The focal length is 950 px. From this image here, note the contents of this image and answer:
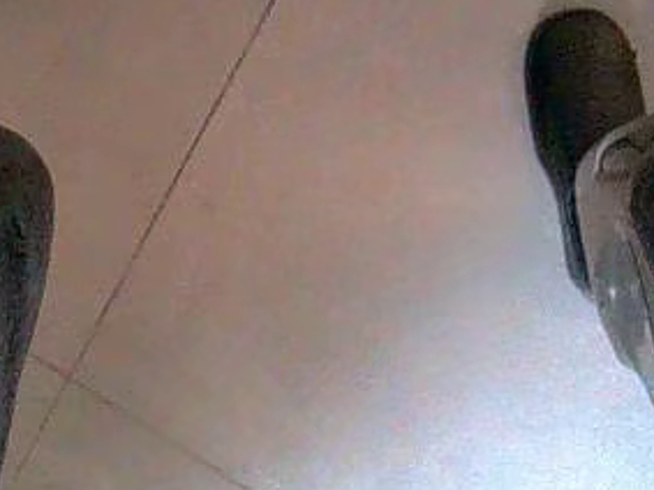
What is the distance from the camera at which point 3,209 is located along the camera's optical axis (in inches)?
3.37

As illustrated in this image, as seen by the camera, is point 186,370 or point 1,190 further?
point 186,370

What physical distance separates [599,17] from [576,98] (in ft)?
0.191

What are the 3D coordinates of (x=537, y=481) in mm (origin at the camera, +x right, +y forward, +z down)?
(149, 706, 166)

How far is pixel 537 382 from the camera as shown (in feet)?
2.238

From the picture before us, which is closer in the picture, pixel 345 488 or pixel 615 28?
pixel 615 28

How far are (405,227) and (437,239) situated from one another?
24 millimetres

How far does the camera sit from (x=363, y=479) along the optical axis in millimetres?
740

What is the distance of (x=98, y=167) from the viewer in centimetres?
70.7

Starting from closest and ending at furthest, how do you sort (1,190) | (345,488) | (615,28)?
1. (1,190)
2. (615,28)
3. (345,488)

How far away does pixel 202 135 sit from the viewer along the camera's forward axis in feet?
2.241

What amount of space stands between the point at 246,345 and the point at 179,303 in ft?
0.195

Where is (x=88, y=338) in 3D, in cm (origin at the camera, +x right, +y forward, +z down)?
(-18.6, 74.8, 7.2)

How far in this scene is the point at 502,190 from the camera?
649mm

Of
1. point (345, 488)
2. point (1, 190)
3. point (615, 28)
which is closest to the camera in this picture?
point (1, 190)

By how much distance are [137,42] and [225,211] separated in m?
0.139

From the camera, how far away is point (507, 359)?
682 mm

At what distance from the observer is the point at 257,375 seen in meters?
0.727

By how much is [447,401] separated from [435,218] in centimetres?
13.5

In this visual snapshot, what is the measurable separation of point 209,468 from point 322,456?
0.092 metres

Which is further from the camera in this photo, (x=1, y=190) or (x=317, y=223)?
(x=317, y=223)

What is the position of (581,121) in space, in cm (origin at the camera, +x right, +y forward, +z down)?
(15.8, 59.1, -7.8)

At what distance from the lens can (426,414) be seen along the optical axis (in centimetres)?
70.8
